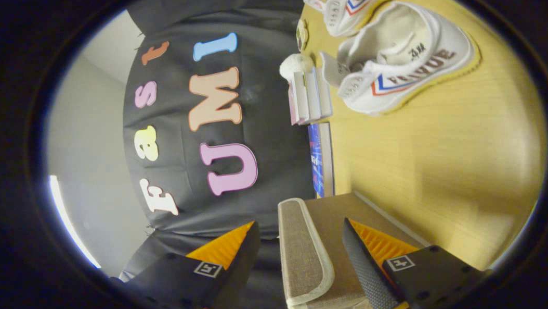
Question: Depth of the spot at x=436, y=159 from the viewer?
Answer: approx. 4.8 inches

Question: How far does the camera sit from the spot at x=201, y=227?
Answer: approx. 38.4 inches

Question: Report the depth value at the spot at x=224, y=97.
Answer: approx. 33.2 inches

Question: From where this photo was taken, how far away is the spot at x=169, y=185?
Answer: approx. 36.9 inches

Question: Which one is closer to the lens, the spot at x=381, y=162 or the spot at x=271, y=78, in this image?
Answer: the spot at x=381, y=162

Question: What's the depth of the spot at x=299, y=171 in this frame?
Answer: approx. 35.1 inches

